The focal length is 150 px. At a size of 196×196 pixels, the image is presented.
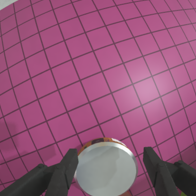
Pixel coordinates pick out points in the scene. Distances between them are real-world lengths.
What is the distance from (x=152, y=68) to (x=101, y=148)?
141 millimetres

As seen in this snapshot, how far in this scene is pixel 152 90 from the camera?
0.212m

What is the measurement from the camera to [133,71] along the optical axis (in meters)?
0.212

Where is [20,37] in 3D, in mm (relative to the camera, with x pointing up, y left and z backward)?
(100, 130, -209)

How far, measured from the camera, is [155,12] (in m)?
0.221

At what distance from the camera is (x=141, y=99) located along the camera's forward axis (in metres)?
0.210

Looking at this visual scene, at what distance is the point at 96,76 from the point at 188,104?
157 mm

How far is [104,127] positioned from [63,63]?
11.0cm

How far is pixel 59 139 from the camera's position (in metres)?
0.203

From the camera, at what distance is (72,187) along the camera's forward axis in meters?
0.198

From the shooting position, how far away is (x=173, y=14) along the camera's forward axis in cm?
22.3

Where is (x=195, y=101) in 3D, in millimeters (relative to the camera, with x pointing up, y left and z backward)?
(-5, -167, -214)

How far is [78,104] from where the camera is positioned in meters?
0.206

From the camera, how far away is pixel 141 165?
0.204 meters

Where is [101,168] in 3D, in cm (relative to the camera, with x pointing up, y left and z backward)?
(-8.7, -0.4, -16.8)
